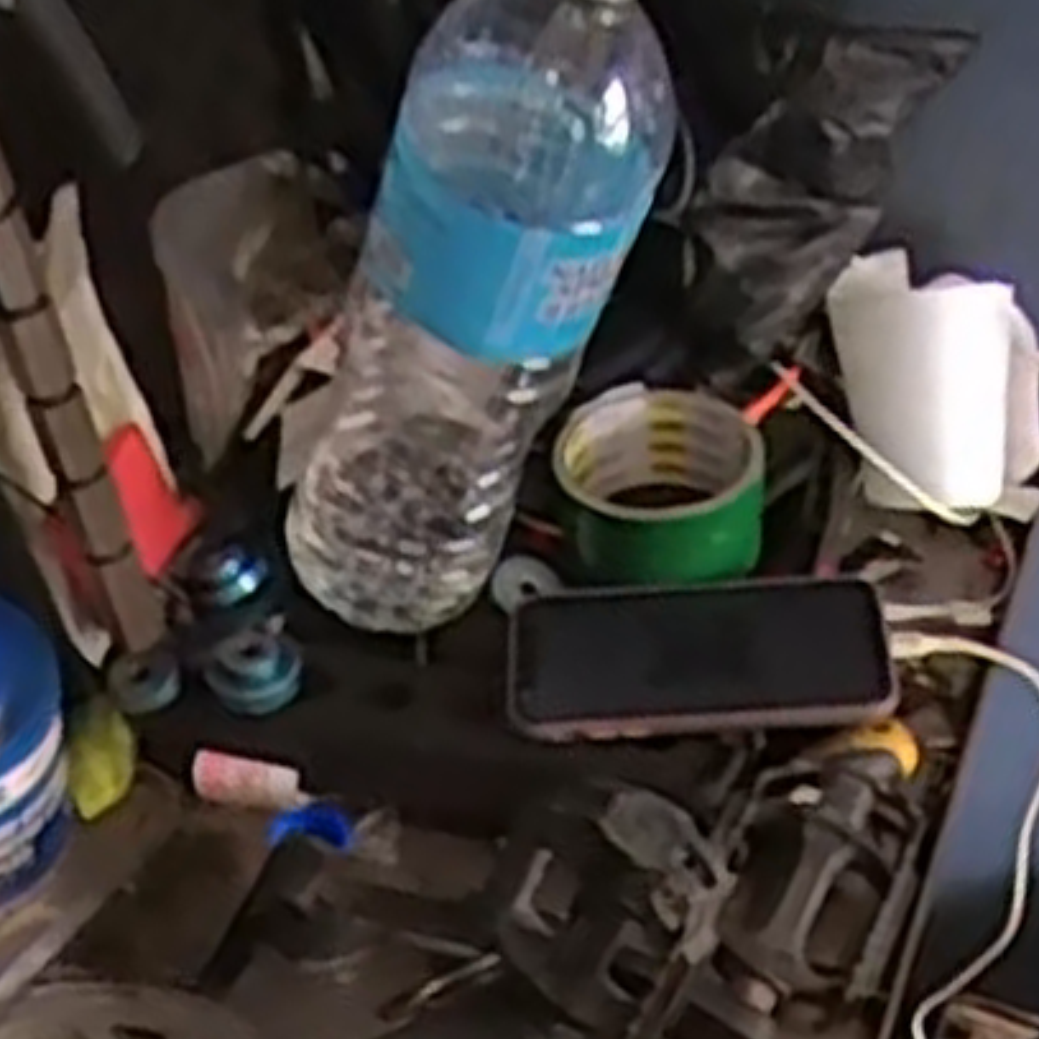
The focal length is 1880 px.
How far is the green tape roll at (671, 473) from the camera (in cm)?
79.4
